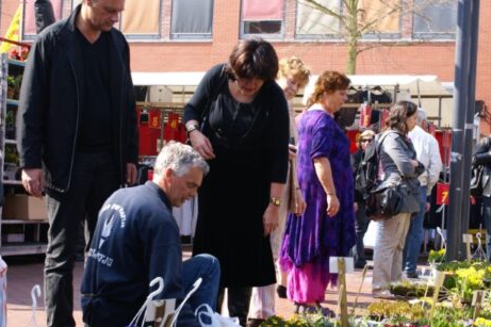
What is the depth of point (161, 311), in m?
3.645
